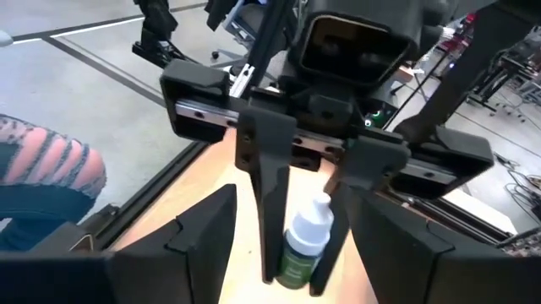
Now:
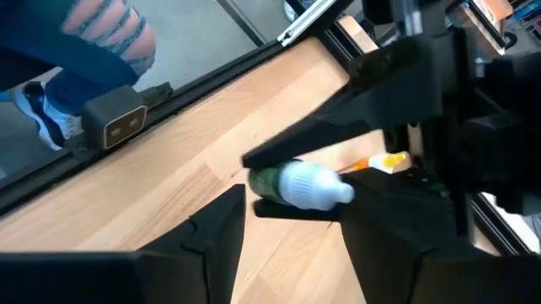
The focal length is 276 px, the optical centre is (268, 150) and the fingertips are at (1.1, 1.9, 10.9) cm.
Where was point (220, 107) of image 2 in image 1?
[169, 206]
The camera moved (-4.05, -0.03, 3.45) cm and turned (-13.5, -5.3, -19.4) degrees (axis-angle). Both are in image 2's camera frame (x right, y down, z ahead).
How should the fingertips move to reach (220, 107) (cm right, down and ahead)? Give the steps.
Same point in image 1: (169, 206)
Lens distortion: small
Without the rotation = (169, 206) rotated by (13.5, 5.3, 19.4) degrees = (195, 110)
Shift in x = 195 − 220 = -25 px
Pixels from centre = 195 − 268 = -73 px
Depth = (focal length × move right − pixels from centre × move ahead) / shift = (276 × (-4.05) − (-73) × 3.45) / (-25) = (-1117.8 − (-251.85)) / (-25) = -865.95 / (-25) = 34.6 cm
Right of the camera = (x − centre x) × depth / focal length = (220 − 268) × 34.6 / 276 = -6.0 cm
Down from the camera = (y − centre y) × depth / focal length = (107 − 150) × 34.6 / 276 = -5.4 cm
Offset = (right, down, depth) − fingertips = (-6.0, -5.4, 34.6) − (1.1, 1.9, 10.9) = (-7.1, -7.3, 23.7) cm
If I closed now, would that point be between the fingertips? no
